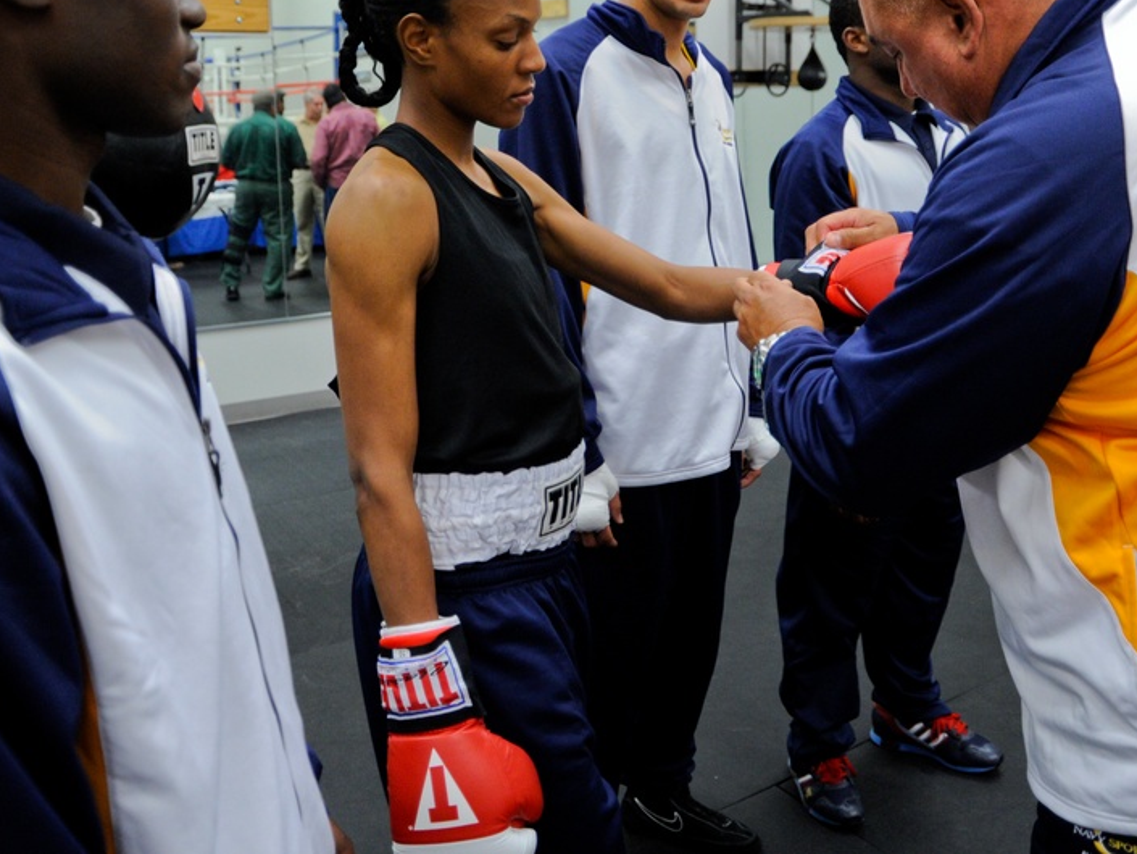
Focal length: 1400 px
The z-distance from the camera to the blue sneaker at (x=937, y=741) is 2.9 meters.
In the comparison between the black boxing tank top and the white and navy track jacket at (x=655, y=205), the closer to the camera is the black boxing tank top.
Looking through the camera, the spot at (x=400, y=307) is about 1.7 meters away.
